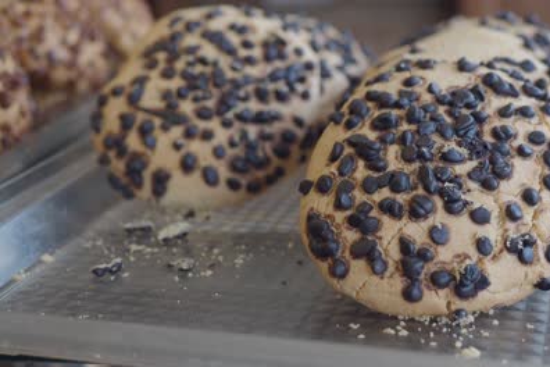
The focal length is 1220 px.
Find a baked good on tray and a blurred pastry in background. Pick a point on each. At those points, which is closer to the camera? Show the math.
Baked good on tray: at (447, 184), depth: about 38.4 cm
Blurred pastry in background: at (220, 103), depth: about 46.1 cm
Depths: 38.4 < 46.1
Answer: baked good on tray
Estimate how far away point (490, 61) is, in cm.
43.0
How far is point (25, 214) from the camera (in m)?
0.458
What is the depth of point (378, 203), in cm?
38.6
